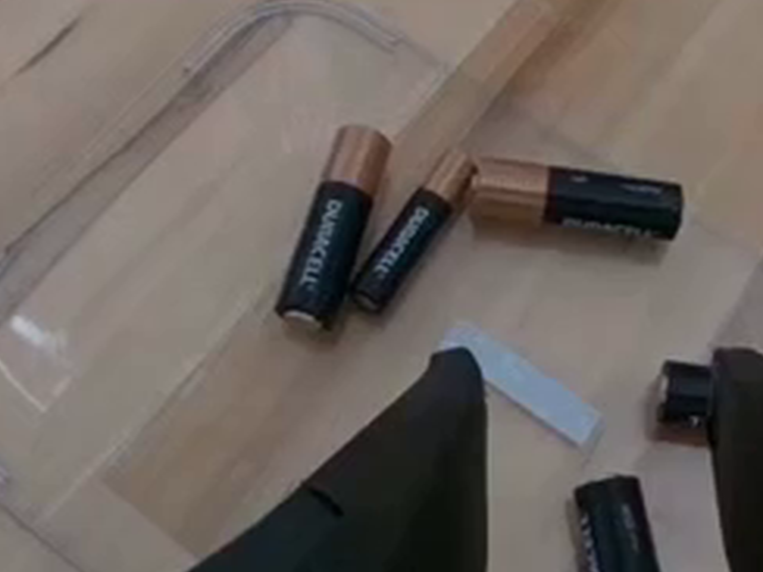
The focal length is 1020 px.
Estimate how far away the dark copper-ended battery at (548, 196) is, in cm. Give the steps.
Real size ≈ 5.0 cm
Edge pixels: (473, 187), (684, 213)
Size in pixels = √((684 − 473)² + (213 − 187)²) = 213 px
Depth = focal length × real size / size in pixels = 1020 × 5.0 / 213 = 23.9 cm
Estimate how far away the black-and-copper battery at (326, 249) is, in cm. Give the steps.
Real size ≈ 5.0 cm
Edge pixels: (302, 324), (367, 129)
Size in pixels = √((367 − 302)² + (324 − 129)²) = 206 px
Depth = focal length × real size / size in pixels = 1020 × 5.0 / 206 = 24.8 cm
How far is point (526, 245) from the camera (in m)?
0.249
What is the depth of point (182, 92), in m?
0.263
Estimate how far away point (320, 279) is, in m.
0.227
